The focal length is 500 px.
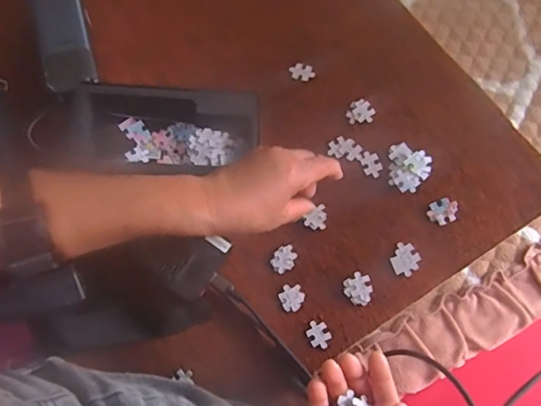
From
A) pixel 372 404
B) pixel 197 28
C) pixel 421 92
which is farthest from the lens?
pixel 197 28

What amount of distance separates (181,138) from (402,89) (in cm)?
24.4

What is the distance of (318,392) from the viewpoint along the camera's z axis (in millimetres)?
407

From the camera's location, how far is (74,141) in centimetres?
51.4

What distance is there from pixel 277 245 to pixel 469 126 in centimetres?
23.3

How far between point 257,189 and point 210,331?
6.96 inches

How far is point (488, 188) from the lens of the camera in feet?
1.576

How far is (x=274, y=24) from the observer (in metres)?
0.584

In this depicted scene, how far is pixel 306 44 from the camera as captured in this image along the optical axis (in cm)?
57.3

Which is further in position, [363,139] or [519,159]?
[363,139]

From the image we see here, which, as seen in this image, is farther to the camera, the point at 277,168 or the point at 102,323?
the point at 102,323

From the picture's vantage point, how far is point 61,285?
0.382 metres

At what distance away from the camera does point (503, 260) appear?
487mm

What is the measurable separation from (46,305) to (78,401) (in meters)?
0.078

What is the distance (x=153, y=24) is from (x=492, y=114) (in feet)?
1.312

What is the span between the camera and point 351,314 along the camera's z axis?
48.1 centimetres

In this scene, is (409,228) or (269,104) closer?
(409,228)

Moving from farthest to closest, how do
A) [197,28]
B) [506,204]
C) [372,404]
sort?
[197,28] > [506,204] > [372,404]

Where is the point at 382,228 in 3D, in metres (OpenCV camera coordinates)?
(0.114, 0.026, 0.498)

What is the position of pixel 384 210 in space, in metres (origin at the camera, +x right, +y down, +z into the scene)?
(0.117, 0.008, 0.504)

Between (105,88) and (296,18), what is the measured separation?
0.769ft

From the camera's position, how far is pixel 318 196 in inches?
20.63

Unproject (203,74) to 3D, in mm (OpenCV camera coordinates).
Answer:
(-78, -150, 584)
